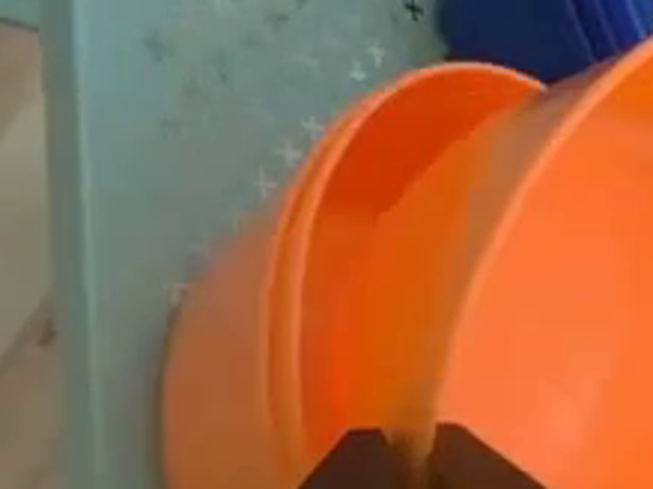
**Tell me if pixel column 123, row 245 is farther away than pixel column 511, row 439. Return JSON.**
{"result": true}

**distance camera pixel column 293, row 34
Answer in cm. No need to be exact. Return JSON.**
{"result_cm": 21}

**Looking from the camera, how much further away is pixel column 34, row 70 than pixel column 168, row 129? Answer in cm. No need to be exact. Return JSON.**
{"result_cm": 16}

